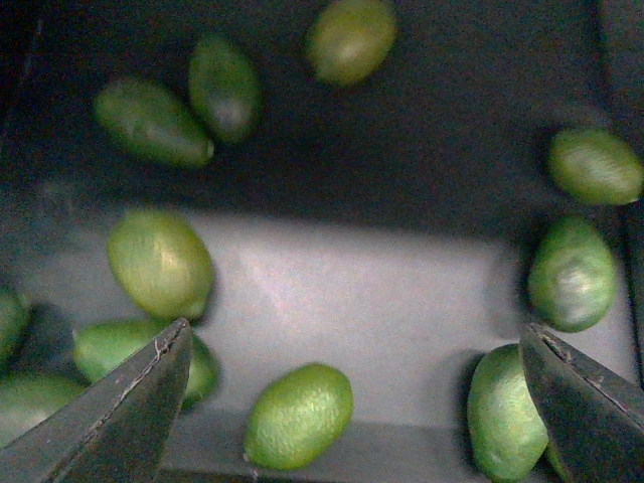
**Could you estimate how far point x=601, y=416 is from the camera?
(A) 164 millimetres (B) 34 millimetres (C) 16 millimetres (D) 75 millimetres**
(D)

**Determine whether point x=624, y=295 is positioned at a distance of less than 800 millimetres from the camera.
(A) No (B) Yes**
(B)

**Which has the larger depth value, point x=400, y=62 or point x=272, y=237?
(A) point x=272, y=237 (B) point x=400, y=62**
(B)

**Give me the range from the camera to point x=397, y=294.
(A) 706 millimetres (B) 146 millimetres (C) 67 millimetres (D) 321 millimetres**
(D)

